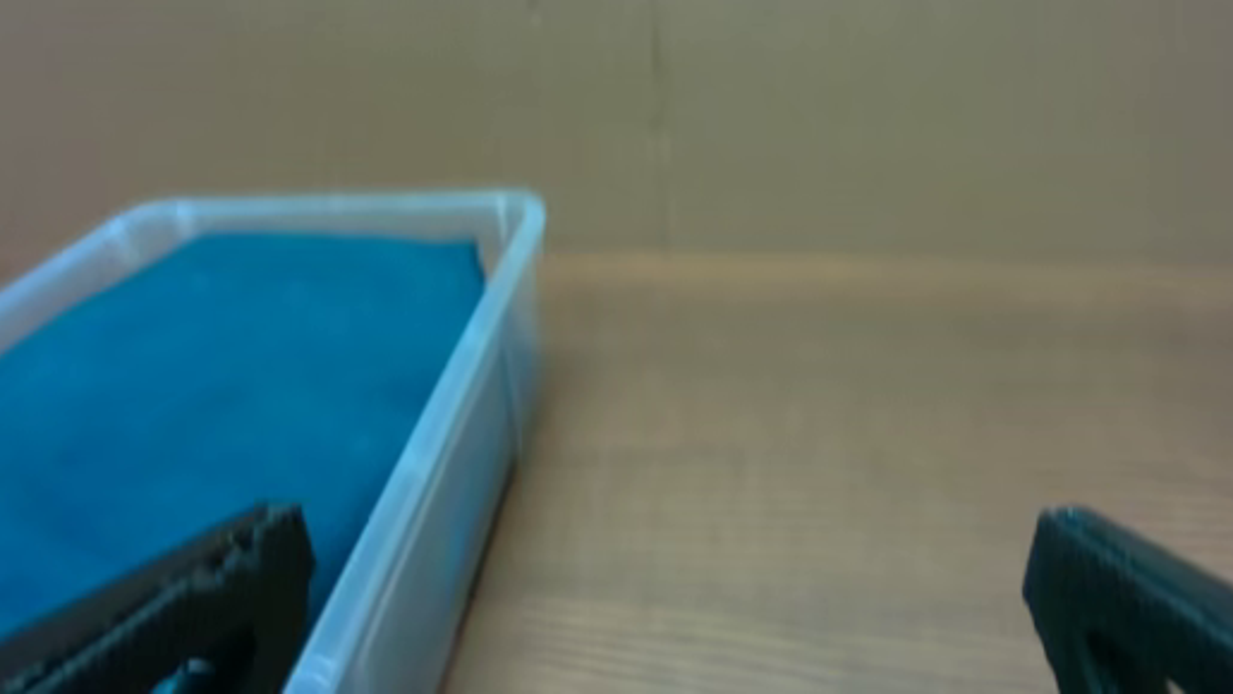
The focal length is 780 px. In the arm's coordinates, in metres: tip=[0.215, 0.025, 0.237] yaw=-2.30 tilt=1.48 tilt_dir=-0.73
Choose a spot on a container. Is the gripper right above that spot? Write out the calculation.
Container: pixel (384, 630)
Where the gripper would land: below the picture
Gap right in the picture: about -0.105 m
Gap up in the picture: about 0.099 m
Picture right, in the arm's axes = (cos(yaw), sin(yaw)) = (cos(-2.30), sin(-2.30)) = (-0.666, -0.746)
Picture up, in the arm's axes = (-sin(yaw), cos(yaw)) = (0.746, -0.666)
Move = gap right * picture right + gap up * picture up = -0.105 * (-0.666, -0.746) + 0.099 * (0.746, -0.666) = (0.144, 0.012) m
New position = tip + move = (0.215, 0.025) + (0.144, 0.012) = (0.359, 0.037) m
Distance to move = sqrt(0.144^2 + 0.012^2) = 0.144 m
Lined up (within 0.02 m)? 0.144 >= 0.02, so no
